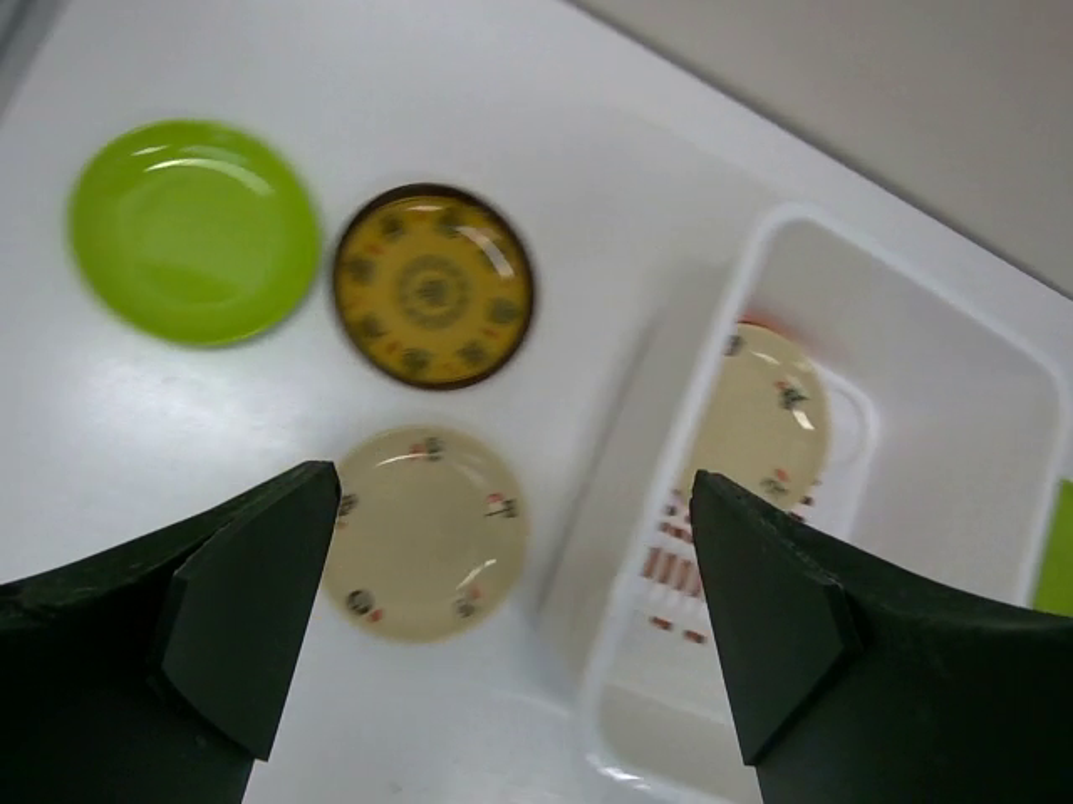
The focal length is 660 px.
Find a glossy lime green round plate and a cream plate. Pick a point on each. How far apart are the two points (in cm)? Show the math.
Glossy lime green round plate: at (191, 225), depth ~ 43.5 cm
Cream plate: at (426, 556), depth ~ 46.9 cm
Offset in the image plane ~ 27.4 cm
Depth offset = 46.9 - 43.5 = 3.4 cm
Distance = sqrt(offset in the image plane**2 + depth offset**2) = sqrt(27.4**2 + 3.4**2) = 27.6 cm
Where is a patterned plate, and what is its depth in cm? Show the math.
Pixel: (433, 275)
Opposite edges: (358, 212), (506, 360)
Size in pixels = sqrt((506 - 358)**2 + (360 - 212)**2) = 209 px
Physical size ~ 14.8 cm
Distance = focal length * physical size / size in pixels = 660 * 14.8 / 209 = 46.7 cm
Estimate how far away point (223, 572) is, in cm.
9.8
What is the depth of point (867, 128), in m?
0.559
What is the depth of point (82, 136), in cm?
42.5
